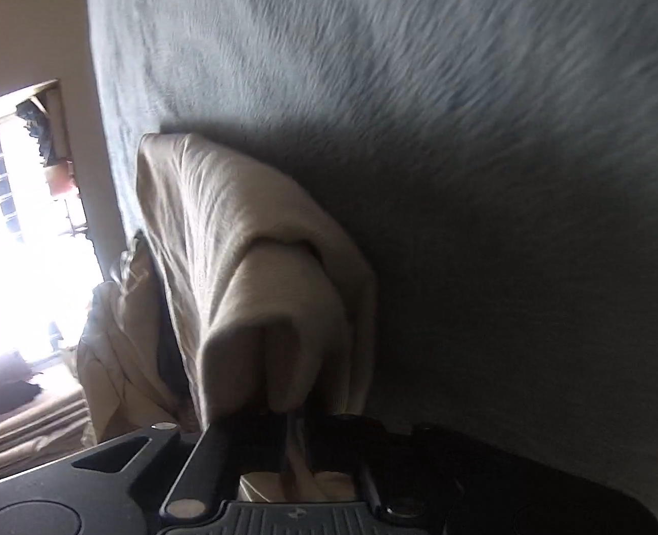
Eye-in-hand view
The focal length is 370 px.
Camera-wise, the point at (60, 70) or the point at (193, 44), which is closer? the point at (193, 44)
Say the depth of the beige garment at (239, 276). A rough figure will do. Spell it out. eighty-eight millimetres
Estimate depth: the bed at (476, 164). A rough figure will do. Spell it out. sixty-three millimetres
